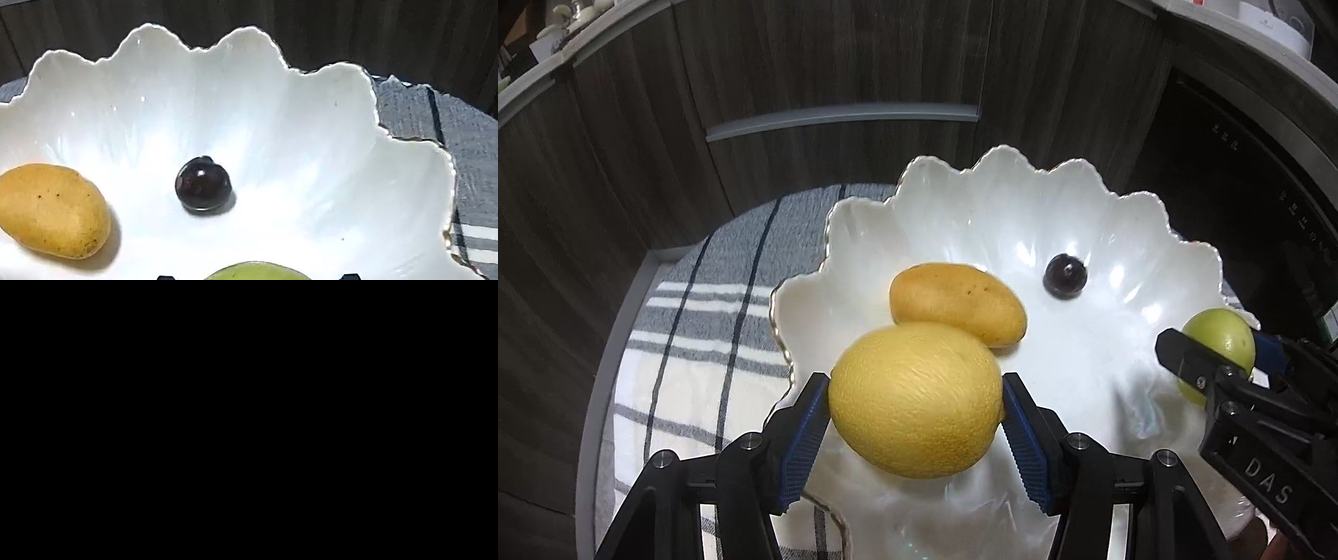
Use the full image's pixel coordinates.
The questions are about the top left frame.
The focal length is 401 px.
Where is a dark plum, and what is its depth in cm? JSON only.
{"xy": [203, 183], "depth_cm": 20.1}
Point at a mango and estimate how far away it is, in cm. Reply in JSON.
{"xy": [51, 211], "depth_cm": 17.8}
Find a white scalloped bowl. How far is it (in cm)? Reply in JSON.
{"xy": [413, 148], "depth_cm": 15.8}
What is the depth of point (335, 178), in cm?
19.1
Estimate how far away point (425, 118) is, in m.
0.26
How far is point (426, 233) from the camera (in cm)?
14.6
